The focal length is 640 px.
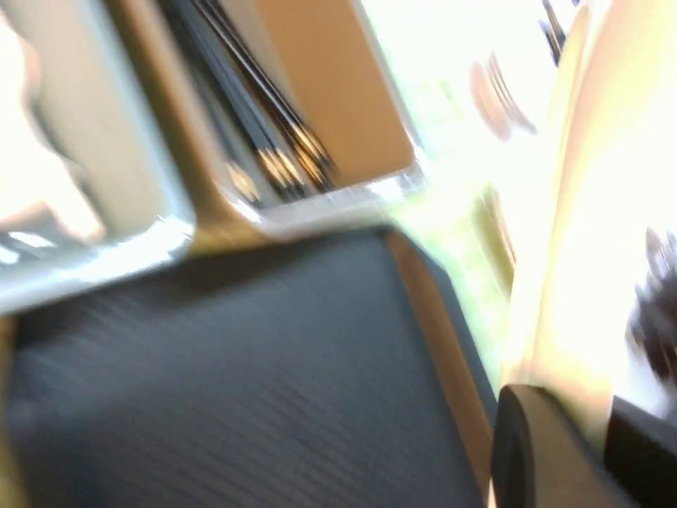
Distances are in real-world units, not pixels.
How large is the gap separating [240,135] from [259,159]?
0.086 feet

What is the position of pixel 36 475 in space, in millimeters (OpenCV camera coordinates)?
(-176, 129, 368)

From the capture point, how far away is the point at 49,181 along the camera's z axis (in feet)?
1.280

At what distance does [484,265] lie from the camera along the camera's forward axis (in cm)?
71.6

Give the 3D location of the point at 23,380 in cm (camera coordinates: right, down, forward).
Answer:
(-18.9, 7.6, 38.0)

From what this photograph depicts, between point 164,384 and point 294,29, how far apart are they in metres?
0.348

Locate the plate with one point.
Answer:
(610, 176)

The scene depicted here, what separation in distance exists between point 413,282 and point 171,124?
29.4 centimetres

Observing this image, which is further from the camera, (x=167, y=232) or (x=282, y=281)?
(x=282, y=281)

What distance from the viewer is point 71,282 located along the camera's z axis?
33.6 centimetres

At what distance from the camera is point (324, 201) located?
474mm

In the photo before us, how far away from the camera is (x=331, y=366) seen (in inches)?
20.86

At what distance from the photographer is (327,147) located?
0.610 meters

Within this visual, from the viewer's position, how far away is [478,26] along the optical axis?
881 millimetres

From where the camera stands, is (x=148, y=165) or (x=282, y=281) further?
(x=282, y=281)

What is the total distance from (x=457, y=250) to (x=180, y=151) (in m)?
0.359

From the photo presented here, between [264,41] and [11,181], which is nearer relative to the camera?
[11,181]

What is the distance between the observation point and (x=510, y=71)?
35.10 inches
